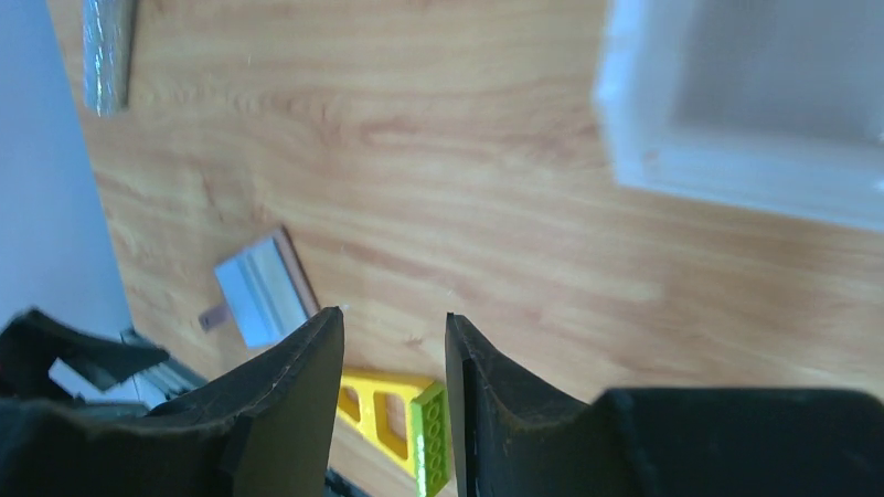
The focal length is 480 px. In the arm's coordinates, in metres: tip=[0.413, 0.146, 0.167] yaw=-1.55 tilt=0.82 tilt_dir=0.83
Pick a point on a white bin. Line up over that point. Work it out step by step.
White bin: at (627, 122)
Spot straight below the gripper: (569, 219)
Gap right in the picture ≈ 0.041 m
Gap up in the picture ≈ 0.056 m
Picture right, in the arm's axes = (cos(yaw), sin(yaw)) = (cos(-1.55), sin(-1.55)) = (0.021, -1.000)
Picture up, in the arm's axes = (-sin(yaw), cos(yaw)) = (1.000, 0.021)
Move = gap right × picture right + gap up × picture up = 0.041 × (0.021, -1.000) + 0.056 × (1.000, 0.021) = (0.057, -0.040) m
Goal = tip + move = (0.413, 0.146) + (0.057, -0.040) = (0.470, 0.106) m
Distance to move = √(0.057² + (-0.040)²) = 0.070 m
Lined up before the move (within 0.02 m)? 0.070 ≥ 0.02, so no
